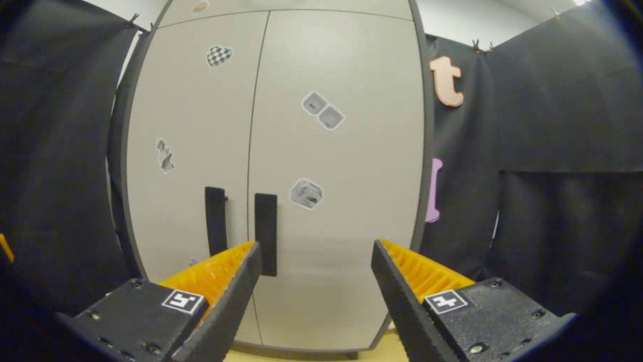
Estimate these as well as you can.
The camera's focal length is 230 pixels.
the spot at pixel (221, 32) depth estimate (inches) = 11.2
est. distance the spot at pixel (457, 234) to the spot at pixel (161, 54) (inches) = 48.8
sensor-to-spot at pixel (228, 17) distance (inches) = 11.0
direct distance the spot at pixel (365, 32)–the spot at pixel (248, 108) (inches) = 9.3
straight-line distance the spot at pixel (228, 17) to the spot at pixel (205, 102) (inches) = 7.7
depth of the spot at pixel (365, 32) (inches) = 11.3
distance from camera to the spot at pixel (457, 234) (inches) = 35.1
the spot at pixel (248, 108) depth (from camera) (inches) = 11.9
